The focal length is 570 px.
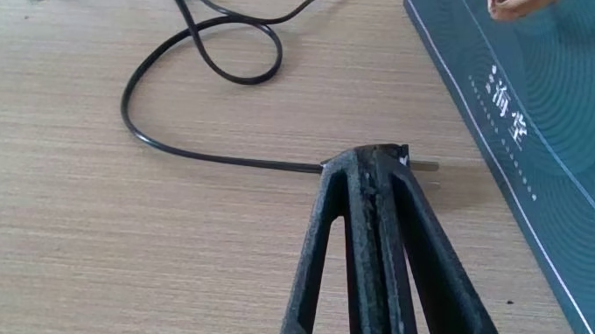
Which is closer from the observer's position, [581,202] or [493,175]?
[581,202]

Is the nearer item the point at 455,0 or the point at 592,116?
the point at 592,116

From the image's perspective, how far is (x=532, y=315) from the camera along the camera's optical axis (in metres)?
0.239

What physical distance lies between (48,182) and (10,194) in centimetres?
1.9

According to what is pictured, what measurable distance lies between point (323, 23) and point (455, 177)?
15.0 cm

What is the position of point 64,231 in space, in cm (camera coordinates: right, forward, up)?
(-11.2, 27.4, -3.1)

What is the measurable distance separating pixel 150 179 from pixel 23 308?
8.5 cm

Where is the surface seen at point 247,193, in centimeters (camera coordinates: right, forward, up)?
(-2.5, 28.5, -1.4)

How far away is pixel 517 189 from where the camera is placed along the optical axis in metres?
0.266

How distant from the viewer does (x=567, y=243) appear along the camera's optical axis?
0.230 m

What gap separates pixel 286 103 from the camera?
0.330m

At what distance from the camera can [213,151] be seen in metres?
0.308

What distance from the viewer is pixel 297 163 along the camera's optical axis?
29.3 centimetres

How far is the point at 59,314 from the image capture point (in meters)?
0.242

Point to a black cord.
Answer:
(192,26)

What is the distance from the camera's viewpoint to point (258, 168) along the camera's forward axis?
0.297m

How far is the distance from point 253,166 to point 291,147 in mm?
25

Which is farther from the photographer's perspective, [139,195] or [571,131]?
[139,195]
